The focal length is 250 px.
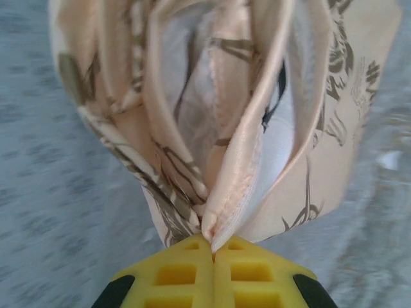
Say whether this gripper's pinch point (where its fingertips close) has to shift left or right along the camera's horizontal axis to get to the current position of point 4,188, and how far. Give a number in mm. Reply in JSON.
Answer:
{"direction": "left", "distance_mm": 282}

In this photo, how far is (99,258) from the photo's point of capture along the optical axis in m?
0.479

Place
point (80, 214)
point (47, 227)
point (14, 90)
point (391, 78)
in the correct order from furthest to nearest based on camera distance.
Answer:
1. point (80, 214)
2. point (47, 227)
3. point (14, 90)
4. point (391, 78)

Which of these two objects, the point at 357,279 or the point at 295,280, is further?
the point at 357,279

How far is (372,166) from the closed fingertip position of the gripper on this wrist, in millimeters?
263

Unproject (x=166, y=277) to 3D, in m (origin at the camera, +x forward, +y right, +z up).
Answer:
(0.071, -0.012, -0.035)

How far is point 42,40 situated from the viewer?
35.1 centimetres

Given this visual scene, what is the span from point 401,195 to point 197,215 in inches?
11.21

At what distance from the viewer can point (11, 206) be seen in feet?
1.164

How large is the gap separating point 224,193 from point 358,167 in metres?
0.272

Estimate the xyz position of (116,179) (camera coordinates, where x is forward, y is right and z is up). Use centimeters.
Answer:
(45.4, -16.6, -4.5)

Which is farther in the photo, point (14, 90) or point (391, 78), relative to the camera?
point (14, 90)

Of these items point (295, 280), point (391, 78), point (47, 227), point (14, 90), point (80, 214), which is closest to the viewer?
point (295, 280)

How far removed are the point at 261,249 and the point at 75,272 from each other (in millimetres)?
515

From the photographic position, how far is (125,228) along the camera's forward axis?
0.447 meters

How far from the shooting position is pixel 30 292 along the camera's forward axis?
40.1cm

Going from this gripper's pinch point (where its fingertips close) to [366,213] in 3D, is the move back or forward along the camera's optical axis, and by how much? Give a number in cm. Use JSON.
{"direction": "forward", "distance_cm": 19.2}

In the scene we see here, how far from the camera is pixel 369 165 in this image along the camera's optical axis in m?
0.283

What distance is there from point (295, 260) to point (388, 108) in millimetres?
210

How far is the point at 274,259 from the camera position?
0.070 metres

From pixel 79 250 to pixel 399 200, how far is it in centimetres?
50.9

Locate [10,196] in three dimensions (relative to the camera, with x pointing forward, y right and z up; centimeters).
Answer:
(35.1, -27.9, -6.0)

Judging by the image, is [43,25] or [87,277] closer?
[43,25]

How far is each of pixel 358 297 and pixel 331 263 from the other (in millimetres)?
45

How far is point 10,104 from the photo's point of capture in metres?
0.331

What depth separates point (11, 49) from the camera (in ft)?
1.055

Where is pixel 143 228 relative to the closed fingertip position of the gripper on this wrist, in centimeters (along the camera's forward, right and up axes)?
(33.6, -11.2, -9.1)
